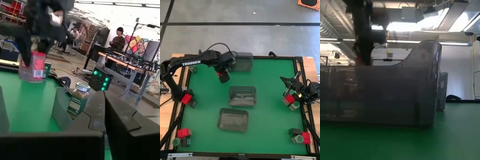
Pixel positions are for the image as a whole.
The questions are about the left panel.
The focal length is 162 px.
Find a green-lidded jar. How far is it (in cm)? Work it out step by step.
Location: (78, 98)
Opposite edges: (74, 115), (83, 83)
Apparent size = sqrt((83 - 74)^2 + (115 - 83)^2) = 33 px
Physical size ≈ 10.6 cm
Depth = focal length * physical size / apparent size = 162 * 10.6 / 33 = 52.0 cm
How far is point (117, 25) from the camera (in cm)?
496.5
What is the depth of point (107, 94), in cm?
9.9
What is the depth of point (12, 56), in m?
2.52
